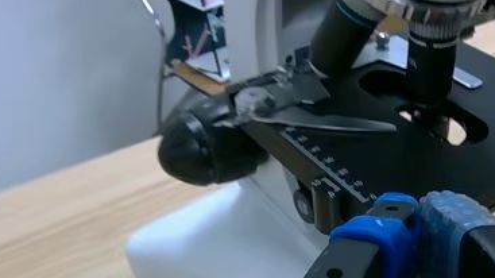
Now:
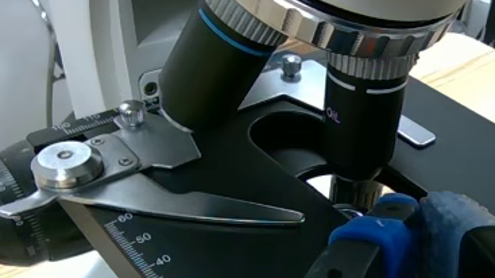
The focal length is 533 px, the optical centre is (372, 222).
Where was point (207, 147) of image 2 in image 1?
[332, 91]
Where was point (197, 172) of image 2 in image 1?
[328, 105]
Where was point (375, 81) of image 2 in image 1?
[438, 39]
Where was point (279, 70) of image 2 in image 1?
[375, 44]
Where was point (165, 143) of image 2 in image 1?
[307, 89]
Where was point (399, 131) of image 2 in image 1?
[455, 77]
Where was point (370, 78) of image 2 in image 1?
[435, 38]
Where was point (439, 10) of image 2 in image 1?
out of view
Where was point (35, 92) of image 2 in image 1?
[146, 90]
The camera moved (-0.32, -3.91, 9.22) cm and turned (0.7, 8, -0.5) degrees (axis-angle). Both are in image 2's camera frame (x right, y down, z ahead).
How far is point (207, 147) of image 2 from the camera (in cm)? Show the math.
Same point in image 1: (332, 91)
Lens distortion: small
Corrected for the turn = (332, 91) rotated by (-0.7, -8, 0.5) degrees = (257, 95)
Shift in y = 95 - 147 = -52 px
Pixels from centre = 95 - 222 = -127 px
Depth = (focal length * move down - pixels from centre * move ahead) / shift = (533 * (-3.91) - (-127) * 9.22) / (-52) = (-2084.03 - (-1170.94)) / (-52) = -913.09 / (-52) = 17.6 cm
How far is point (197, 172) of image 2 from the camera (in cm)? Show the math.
Same point in image 1: (328, 105)
Lens distortion: small
Corrected for the turn = (328, 105) rotated by (-0.7, -8, 0.5) degrees = (253, 109)
Shift in y = 109 - 172 = -63 px
Pixels from centre = 109 - 222 = -113 px
Depth = (focal length * move down - pixels from centre * move ahead) / shift = (533 * (-3.91) - (-113) * 9.22) / (-63) = (-2084.03 - (-1041.86)) / (-63) = -1042.17 / (-63) = 16.5 cm
